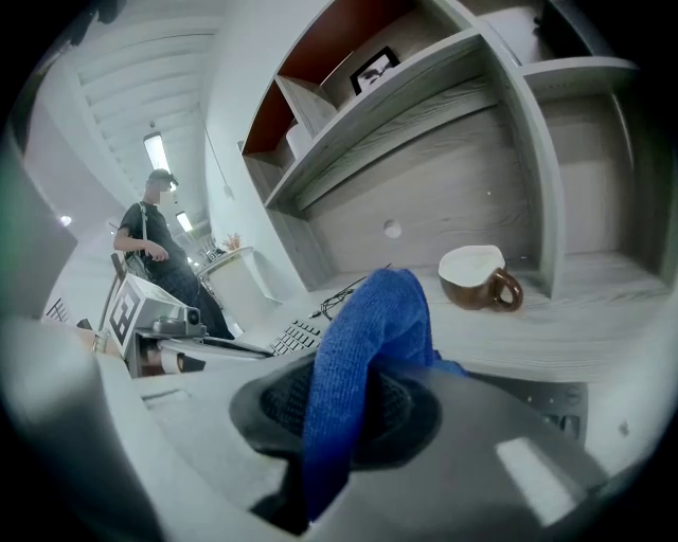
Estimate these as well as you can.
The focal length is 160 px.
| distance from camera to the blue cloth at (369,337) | 8.1 centimeters |
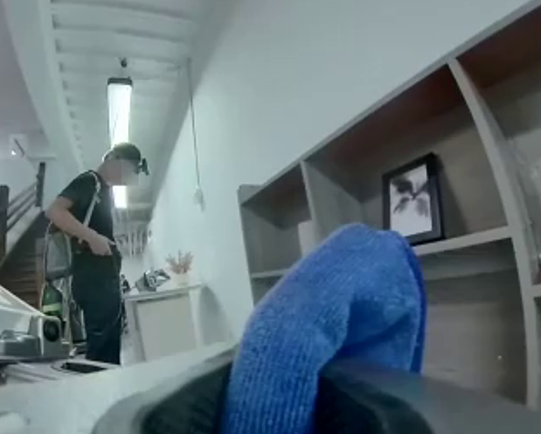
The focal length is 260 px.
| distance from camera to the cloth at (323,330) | 7.8 centimeters |
